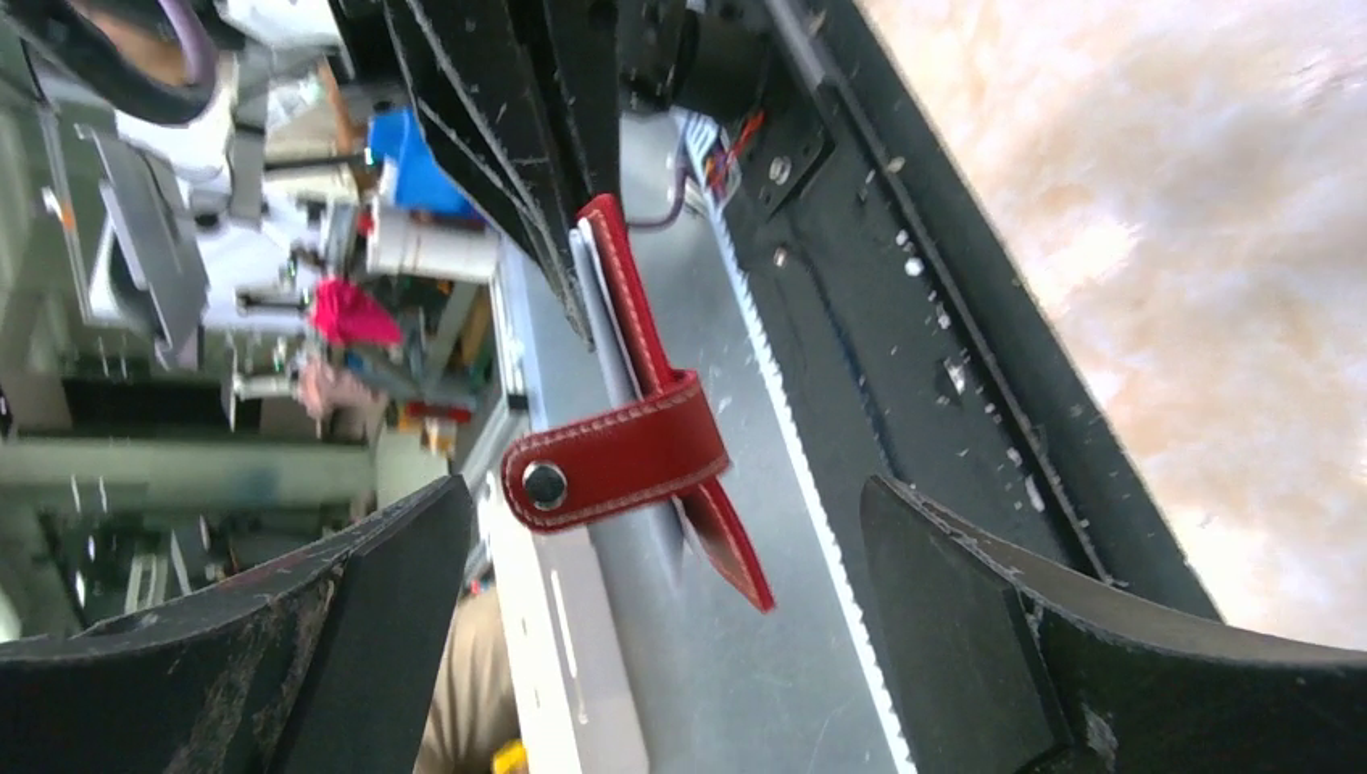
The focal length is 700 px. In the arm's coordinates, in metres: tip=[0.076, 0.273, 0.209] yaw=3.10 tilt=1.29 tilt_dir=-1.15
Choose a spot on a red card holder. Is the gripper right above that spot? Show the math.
Red card holder: at (634, 458)
Spot straight below the gripper: (665, 487)
Offset right in the image ≈ 0.004 m
Offset up in the image ≈ 0.005 m
Image right, in the arm's axes = (cos(yaw), sin(yaw)) = (cos(3.10), sin(3.10)) = (-0.999, 0.042)
Image up, in the arm's axes = (-sin(yaw), cos(yaw)) = (-0.042, -0.999)
Move = offset right × image right + offset up × image up = 0.004 × (-0.999, 0.042) + 0.005 × (-0.042, -0.999) = (-0.004, -0.005) m
Target = tip + move = (0.076, 0.273) + (-0.004, -0.005) = (0.072, 0.268) m
Length of the move = √((-0.004)² + (-0.005)²) = 0.006 m
Lined up (within 0.02 m)? 0.006 < 0.02, so yes
